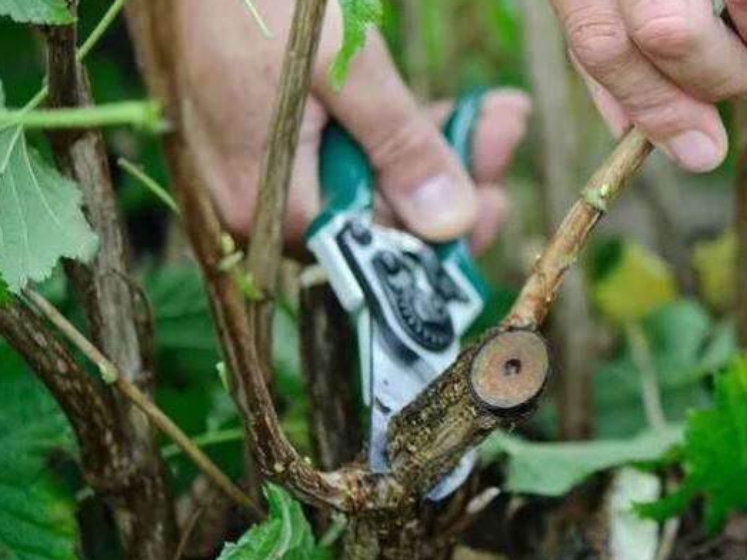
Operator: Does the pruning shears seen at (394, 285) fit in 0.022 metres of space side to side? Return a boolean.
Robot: False
